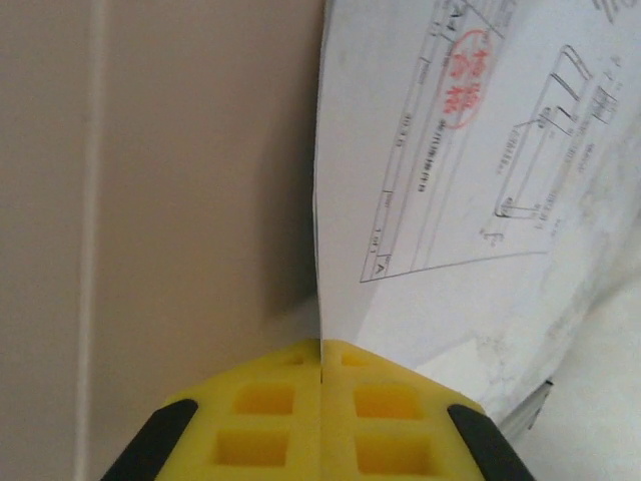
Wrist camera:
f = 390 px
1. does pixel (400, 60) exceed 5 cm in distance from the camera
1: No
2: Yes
2
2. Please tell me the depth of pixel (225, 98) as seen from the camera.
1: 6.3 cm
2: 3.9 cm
1
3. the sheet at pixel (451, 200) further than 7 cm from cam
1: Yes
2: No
1
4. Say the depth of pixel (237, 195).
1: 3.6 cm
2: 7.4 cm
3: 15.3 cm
2
